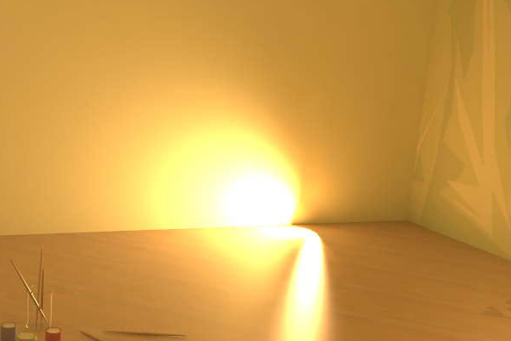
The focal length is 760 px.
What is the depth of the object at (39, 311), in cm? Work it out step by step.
Endpoints: (28, 288), (27, 327)
Actual span: about 15.3 cm
Span in the image = sqrt((28 - 27)^2 + (327 - 288)^2) = 39 px
Depth = focal length * actual span / span in the image = 760 * 15.3 / 39 = 298.2 cm
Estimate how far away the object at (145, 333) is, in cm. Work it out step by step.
Endpoints: (105, 330), (185, 335)
Actual span: about 30.9 cm
Span in the image = sqrt((185 - 105)^2 + (335 - 330)^2) = 80 px
Depth = focal length * actual span / span in the image = 760 * 30.9 / 80 = 293.6 cm
